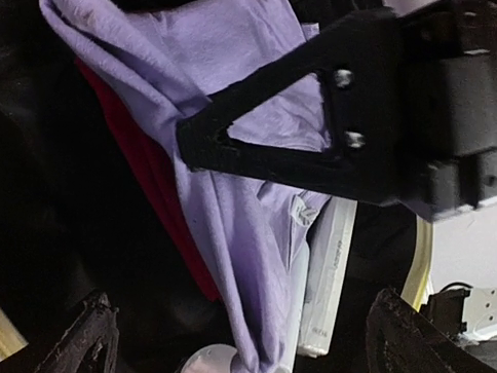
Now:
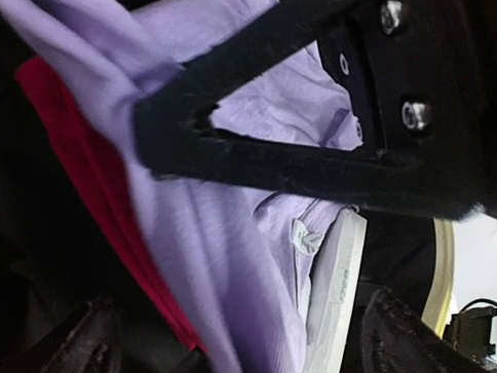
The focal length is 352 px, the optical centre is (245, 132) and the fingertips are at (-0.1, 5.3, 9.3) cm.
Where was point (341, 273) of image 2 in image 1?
[335, 244]
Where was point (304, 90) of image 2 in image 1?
[307, 86]
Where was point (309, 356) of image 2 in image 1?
[308, 312]
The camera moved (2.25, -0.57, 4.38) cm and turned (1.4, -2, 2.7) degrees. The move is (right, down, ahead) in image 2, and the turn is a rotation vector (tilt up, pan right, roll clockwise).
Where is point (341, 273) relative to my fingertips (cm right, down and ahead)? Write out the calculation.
Same point in image 1: (335, 244)
Lens distortion: too large to triangulate
Depth by eye ≈ 25.4 cm
Right of the camera ≈ 7.5 cm
Down from the camera ≈ 11.1 cm
Offset = (right, down, depth) − fingertips = (7.5, 11.1, 25.4) − (-0.1, 5.3, 9.3) = (7.6, 5.8, 16.1) cm
Between the fingers? no
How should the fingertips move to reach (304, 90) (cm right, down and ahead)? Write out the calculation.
Same point in image 1: (307, 86)
Lens distortion: too large to triangulate
Depth by eye ≈ 30.0 cm
Right of the camera = (x − centre x) × depth / focal length = (304 − 245) × 30.0 / 352 = 5.0 cm
Down from the camera = (y − centre y) × depth / focal length = (90 − 132) × 30.0 / 352 = -3.6 cm
Offset = (right, down, depth) − fingertips = (5.0, -3.6, 30.0) − (-0.1, 5.3, 9.3) = (5.1, -8.9, 20.7) cm
Between the fingers? no
